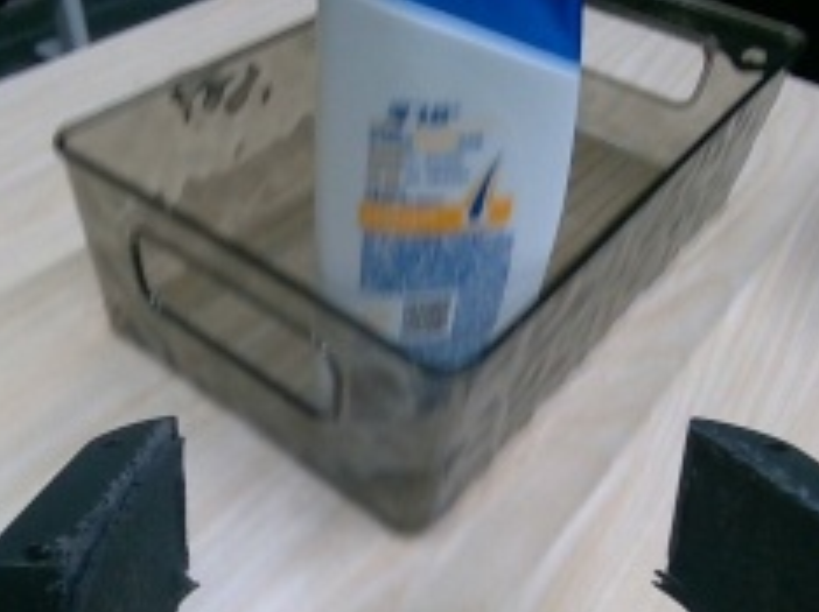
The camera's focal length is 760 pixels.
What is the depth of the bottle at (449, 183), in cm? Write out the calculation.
Actual size ≈ 5.7 cm
Opposite edges: (316, 183), (565, 183)
Apparent size = 565 - 316 = 249 px
Distance = focal length × actual size / apparent size = 760 × 5.7 / 249 = 17.4 cm
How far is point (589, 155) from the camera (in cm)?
38.0
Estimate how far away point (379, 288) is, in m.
0.183
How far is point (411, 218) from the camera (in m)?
0.168
